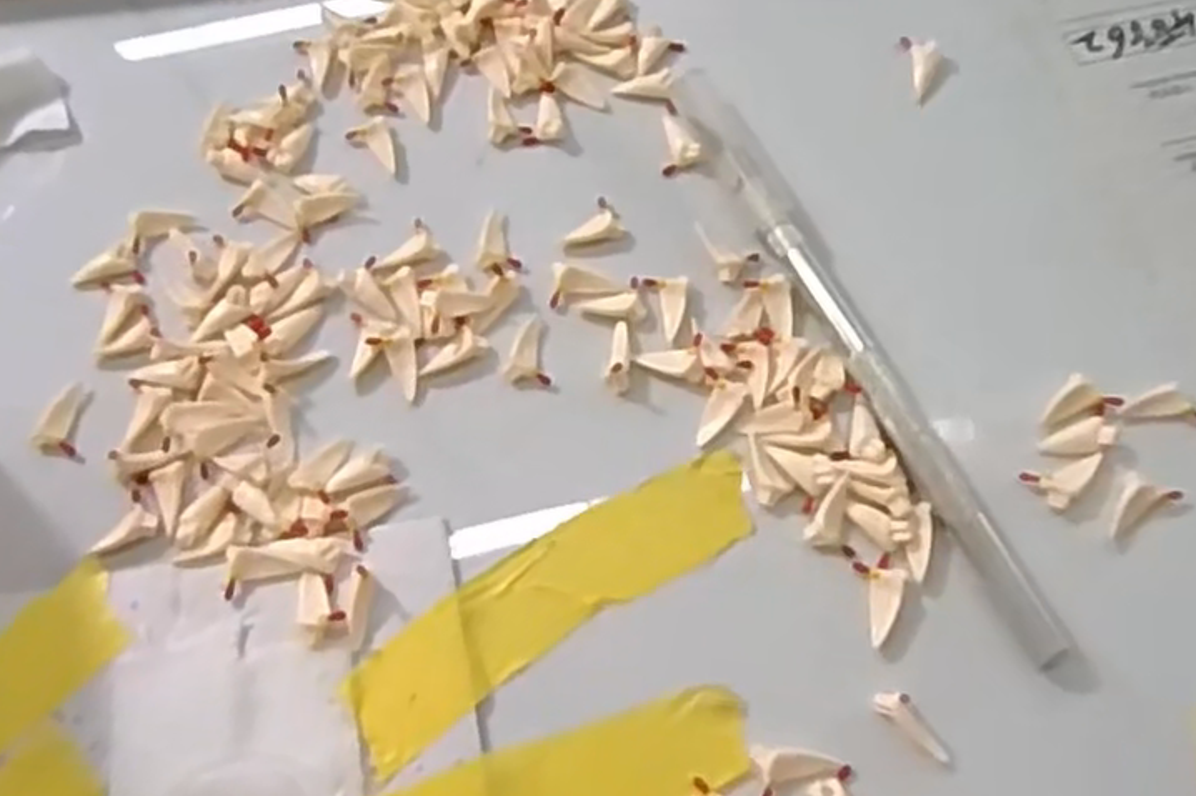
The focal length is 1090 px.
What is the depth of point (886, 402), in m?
0.237
